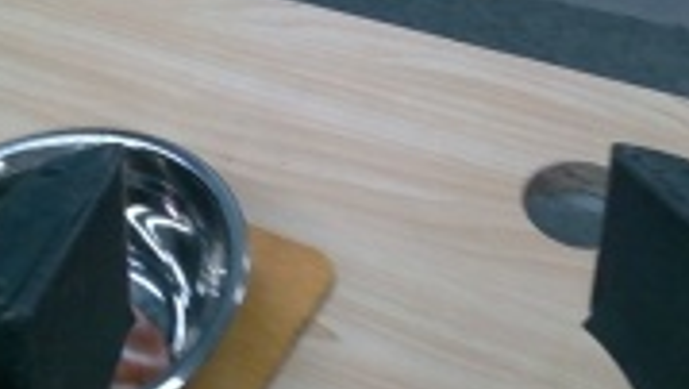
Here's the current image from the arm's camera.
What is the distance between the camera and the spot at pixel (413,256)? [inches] 13.2 inches
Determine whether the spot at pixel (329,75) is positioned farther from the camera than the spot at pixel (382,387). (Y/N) Y
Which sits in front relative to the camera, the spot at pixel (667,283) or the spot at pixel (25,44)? the spot at pixel (667,283)
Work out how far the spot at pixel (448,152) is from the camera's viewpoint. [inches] 14.8 inches
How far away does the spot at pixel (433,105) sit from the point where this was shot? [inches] 15.6 inches
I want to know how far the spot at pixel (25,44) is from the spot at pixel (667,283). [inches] 16.6 inches
